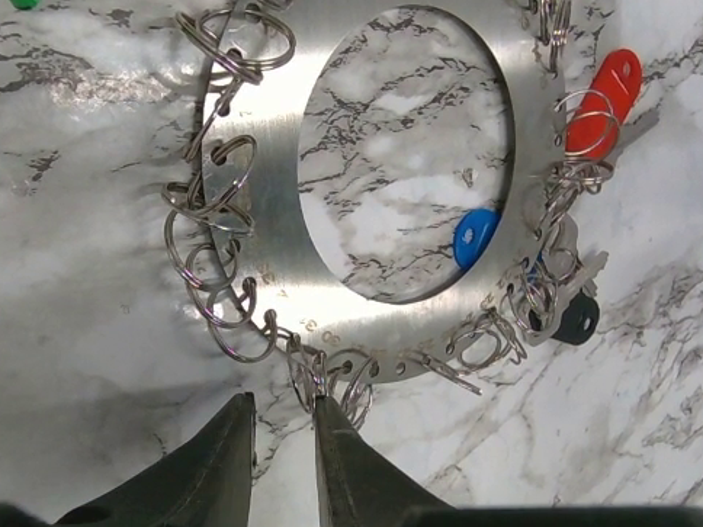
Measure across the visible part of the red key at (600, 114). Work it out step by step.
Physical size ~ 4.7 cm
Edge pixels: (580, 158), (632, 50)
Size in the image = sqrt((632 - 580)**2 + (158 - 50)**2) = 120 px
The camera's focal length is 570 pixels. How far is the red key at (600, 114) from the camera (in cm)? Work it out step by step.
Depth = focal length * physical size / size in the image = 570 * 4.7 / 120 = 22.3 cm
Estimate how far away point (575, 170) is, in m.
0.219
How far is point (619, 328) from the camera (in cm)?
27.5
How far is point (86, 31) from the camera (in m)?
0.119
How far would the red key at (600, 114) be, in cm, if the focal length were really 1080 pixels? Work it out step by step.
Depth = focal length * physical size / size in the image = 1080 * 4.7 / 120 = 42.3 cm
